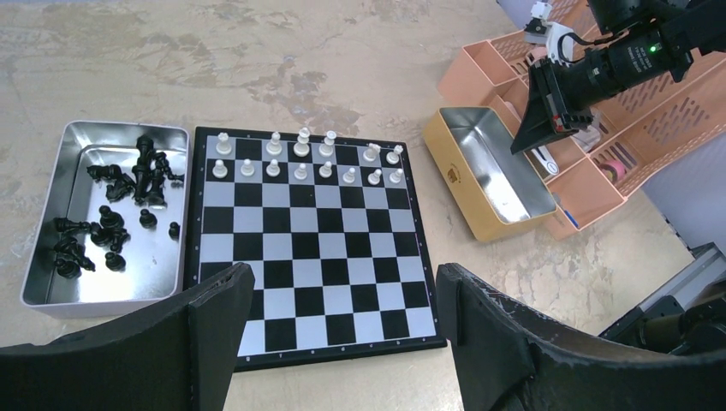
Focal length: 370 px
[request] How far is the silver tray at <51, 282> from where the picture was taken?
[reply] 0.339 m
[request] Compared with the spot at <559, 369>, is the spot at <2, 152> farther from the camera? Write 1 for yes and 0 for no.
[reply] 1
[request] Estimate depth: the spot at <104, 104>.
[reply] 0.439 m
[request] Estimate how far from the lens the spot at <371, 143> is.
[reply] 0.517 m
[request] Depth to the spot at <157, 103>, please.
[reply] 0.461 m
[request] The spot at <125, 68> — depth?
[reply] 0.469 m
